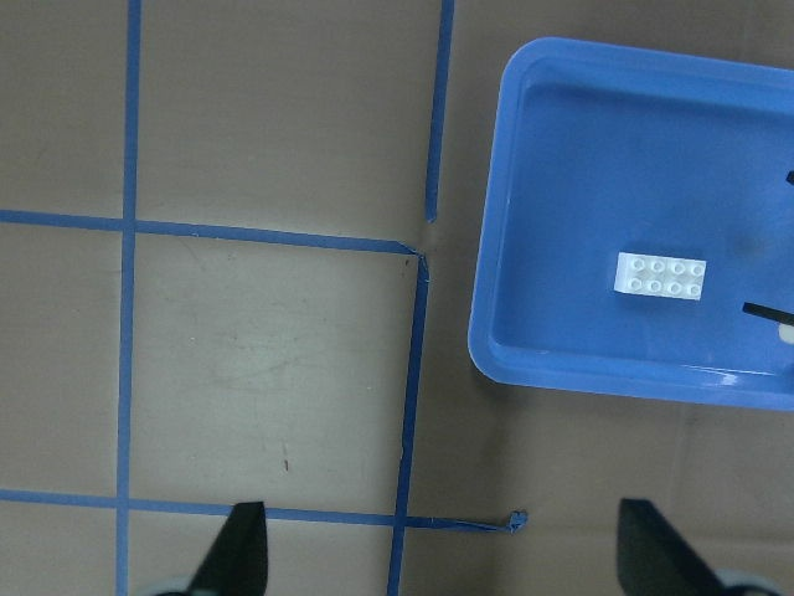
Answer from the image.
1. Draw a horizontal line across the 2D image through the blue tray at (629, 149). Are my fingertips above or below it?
The fingertips appear below the blue tray at (629, 149) in the 2D image.
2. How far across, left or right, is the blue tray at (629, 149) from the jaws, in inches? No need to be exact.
That's 7 in to the right.
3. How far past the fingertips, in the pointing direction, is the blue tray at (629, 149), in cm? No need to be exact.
I'd say 33 cm.
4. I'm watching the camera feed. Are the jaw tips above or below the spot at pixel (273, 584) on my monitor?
The jaw tips appear above the spot at pixel (273, 584) in the photo.
